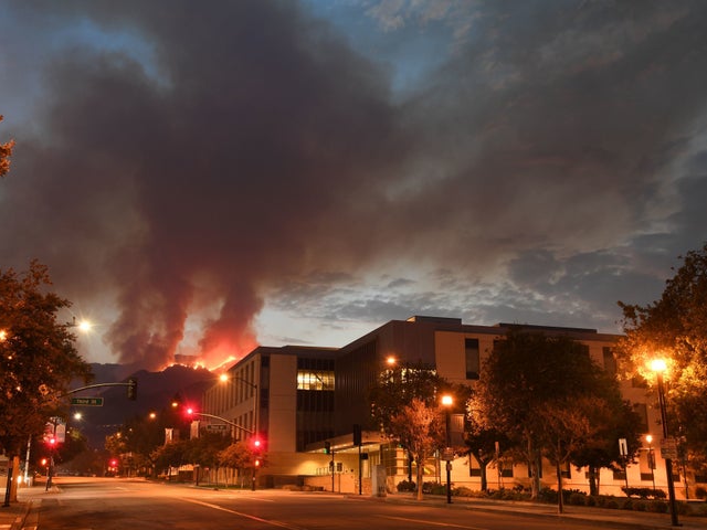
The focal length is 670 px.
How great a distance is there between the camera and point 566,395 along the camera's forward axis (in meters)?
47.1

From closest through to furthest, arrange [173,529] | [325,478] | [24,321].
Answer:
[24,321], [173,529], [325,478]

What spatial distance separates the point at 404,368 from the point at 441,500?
15.5 meters

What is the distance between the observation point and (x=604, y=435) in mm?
56850

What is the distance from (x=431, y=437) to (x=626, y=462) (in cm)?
2328

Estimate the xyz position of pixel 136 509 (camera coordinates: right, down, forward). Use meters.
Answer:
(-10.92, 12.32, 33.59)

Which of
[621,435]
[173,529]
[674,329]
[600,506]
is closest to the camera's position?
[173,529]

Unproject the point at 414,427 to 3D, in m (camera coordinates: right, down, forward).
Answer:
(4.34, 11.54, 47.54)

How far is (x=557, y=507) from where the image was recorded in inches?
1462

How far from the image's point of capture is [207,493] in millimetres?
59655

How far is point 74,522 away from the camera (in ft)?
87.0

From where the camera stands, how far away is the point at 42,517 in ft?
101

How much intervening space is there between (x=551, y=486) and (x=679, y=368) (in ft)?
157

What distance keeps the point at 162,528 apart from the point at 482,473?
4102cm

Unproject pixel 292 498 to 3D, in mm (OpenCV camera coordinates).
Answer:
(-4459, 17002, 48719)

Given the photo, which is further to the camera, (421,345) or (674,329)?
(421,345)

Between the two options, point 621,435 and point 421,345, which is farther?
point 421,345

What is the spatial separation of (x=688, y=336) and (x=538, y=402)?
1858 cm

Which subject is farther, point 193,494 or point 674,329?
point 193,494

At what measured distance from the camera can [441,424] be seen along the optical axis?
48410 millimetres

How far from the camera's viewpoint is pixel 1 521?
27459mm

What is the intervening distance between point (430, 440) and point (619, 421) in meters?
22.0

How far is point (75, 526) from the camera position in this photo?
24.8 metres
